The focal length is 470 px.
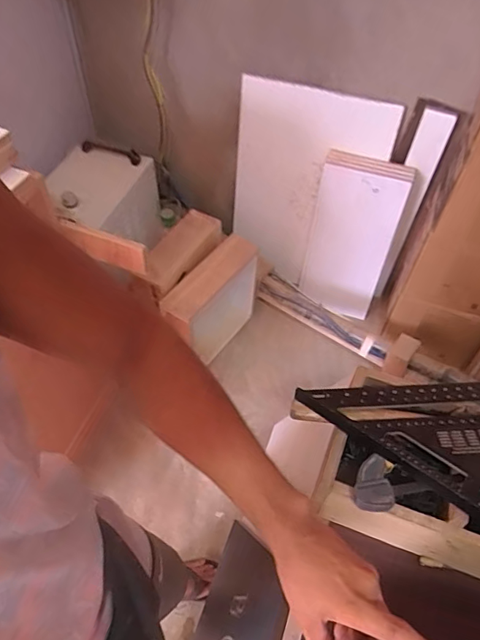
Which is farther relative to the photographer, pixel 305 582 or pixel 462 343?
pixel 462 343

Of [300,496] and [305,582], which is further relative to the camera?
[300,496]

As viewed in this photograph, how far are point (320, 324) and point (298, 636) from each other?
44.87 inches

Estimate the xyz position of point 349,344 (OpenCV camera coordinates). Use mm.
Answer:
(376, 94, 1609)

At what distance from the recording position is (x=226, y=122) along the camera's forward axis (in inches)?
66.91

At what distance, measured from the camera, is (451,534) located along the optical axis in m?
0.566

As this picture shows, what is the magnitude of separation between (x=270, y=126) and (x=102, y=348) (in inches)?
54.93

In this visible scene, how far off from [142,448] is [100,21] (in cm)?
131.1

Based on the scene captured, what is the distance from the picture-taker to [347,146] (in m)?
1.533

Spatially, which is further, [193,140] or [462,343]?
[193,140]

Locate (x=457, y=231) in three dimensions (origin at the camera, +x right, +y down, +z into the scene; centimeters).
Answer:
(63.5, -24.7, 141.2)

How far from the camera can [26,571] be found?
0.294 meters

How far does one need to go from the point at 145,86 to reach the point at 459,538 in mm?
1586

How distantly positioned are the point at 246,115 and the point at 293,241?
1.457 feet

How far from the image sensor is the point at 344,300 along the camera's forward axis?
1835 mm

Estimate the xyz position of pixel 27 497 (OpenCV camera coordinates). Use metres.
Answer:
(-0.126, 0.107, 0.274)

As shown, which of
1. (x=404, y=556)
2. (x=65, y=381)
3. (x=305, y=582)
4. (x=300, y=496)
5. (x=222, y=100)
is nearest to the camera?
(x=305, y=582)

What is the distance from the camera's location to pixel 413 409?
0.647 m

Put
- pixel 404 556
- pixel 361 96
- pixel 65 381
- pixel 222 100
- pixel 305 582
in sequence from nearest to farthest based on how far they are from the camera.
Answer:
pixel 305 582 → pixel 404 556 → pixel 65 381 → pixel 361 96 → pixel 222 100

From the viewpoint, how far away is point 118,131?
1.816m

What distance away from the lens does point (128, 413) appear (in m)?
1.617

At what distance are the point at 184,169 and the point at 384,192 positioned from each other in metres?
0.775

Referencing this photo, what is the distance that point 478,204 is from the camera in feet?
4.345
